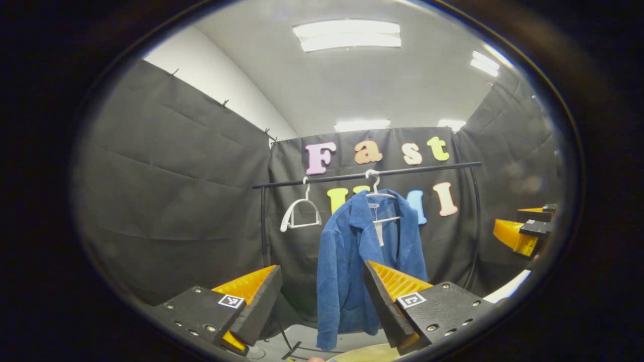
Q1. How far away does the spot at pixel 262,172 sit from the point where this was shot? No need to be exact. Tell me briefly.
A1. 1.5 meters, roughly.

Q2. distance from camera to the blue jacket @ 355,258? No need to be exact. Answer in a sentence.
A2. It's about 0.5 meters away.

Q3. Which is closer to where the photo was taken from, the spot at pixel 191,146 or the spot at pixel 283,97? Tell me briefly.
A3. the spot at pixel 191,146

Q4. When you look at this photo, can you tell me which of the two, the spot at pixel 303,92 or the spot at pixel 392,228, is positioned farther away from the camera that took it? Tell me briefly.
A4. The spot at pixel 303,92.

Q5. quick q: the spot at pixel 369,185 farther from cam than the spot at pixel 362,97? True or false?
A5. False.

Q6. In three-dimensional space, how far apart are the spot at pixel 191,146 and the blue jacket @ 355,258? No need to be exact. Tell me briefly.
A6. Roughly 1.2 meters.

